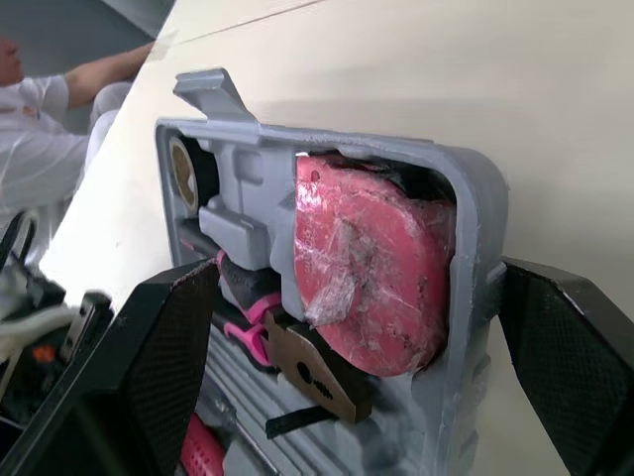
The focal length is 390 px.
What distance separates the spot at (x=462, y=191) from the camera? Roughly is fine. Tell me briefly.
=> The spot at (x=462, y=191) appears at a camera distance of 3 in.
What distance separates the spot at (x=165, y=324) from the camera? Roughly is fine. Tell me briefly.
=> The spot at (x=165, y=324) appears at a camera distance of 3 in.
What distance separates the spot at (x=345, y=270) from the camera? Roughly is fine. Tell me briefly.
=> The spot at (x=345, y=270) appears at a camera distance of 4 in.
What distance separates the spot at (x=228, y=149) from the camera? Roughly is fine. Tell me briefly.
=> The spot at (x=228, y=149) appears at a camera distance of 6 in.
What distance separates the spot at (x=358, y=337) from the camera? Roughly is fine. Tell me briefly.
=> The spot at (x=358, y=337) appears at a camera distance of 4 in.
